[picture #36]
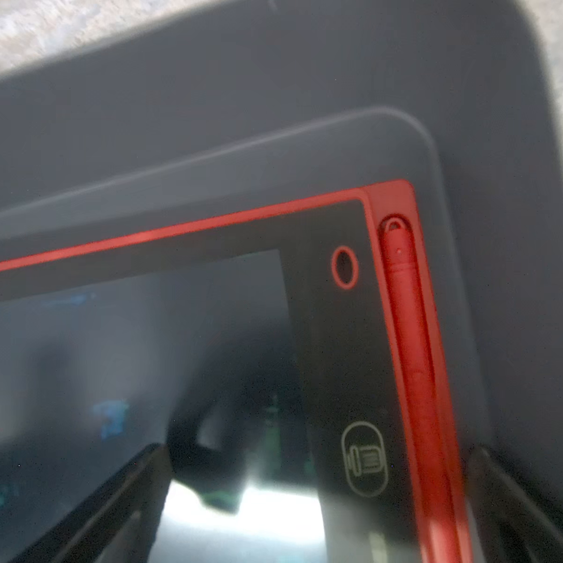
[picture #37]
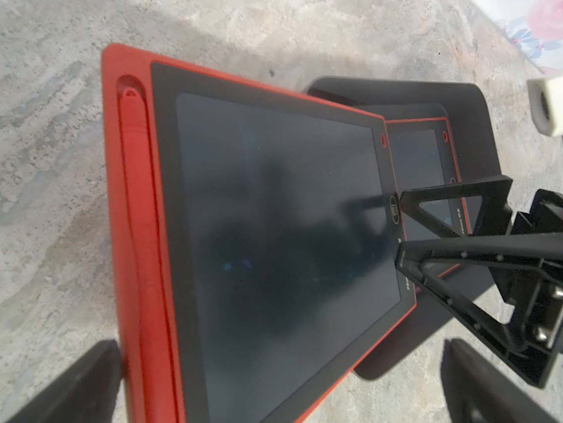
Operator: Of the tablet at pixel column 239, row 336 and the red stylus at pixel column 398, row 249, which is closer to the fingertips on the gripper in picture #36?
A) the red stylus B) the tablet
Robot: B
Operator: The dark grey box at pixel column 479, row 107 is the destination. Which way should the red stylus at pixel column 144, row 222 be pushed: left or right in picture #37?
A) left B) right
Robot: B
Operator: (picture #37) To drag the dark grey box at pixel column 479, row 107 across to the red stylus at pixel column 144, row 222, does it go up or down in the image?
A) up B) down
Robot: B
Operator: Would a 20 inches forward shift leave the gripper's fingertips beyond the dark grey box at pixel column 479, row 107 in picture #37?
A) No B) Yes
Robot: B
